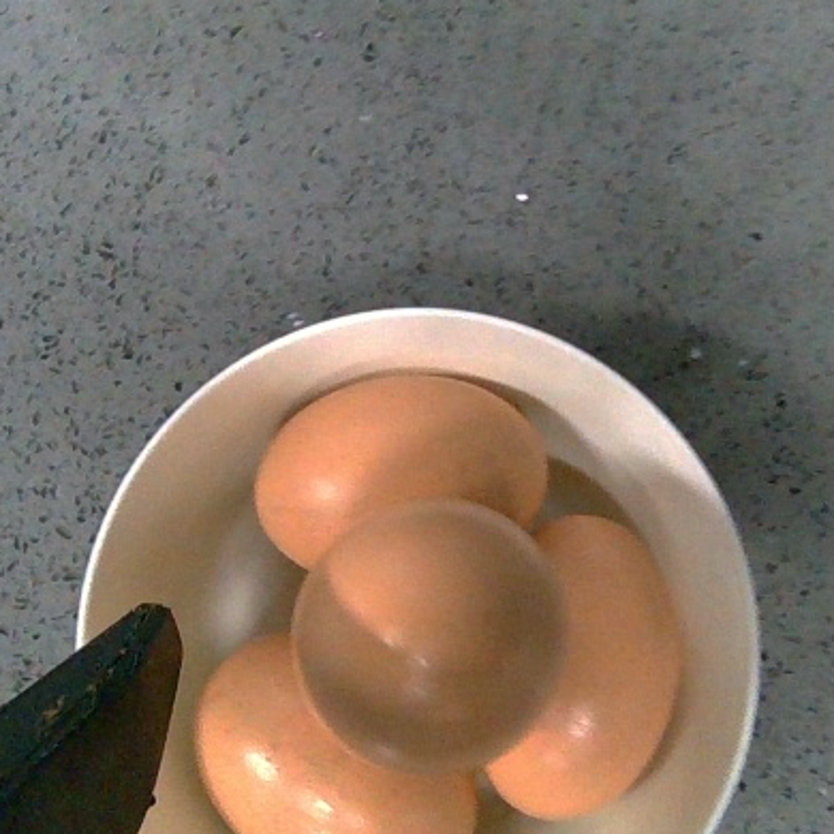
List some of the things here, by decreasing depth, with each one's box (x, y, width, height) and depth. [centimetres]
1. brown egg: [254, 374, 293, 193]; 15.7 cm
2. brown egg: [488, 515, 192, 304]; 15.0 cm
3. brown egg: [293, 500, 272, 272]; 11.2 cm

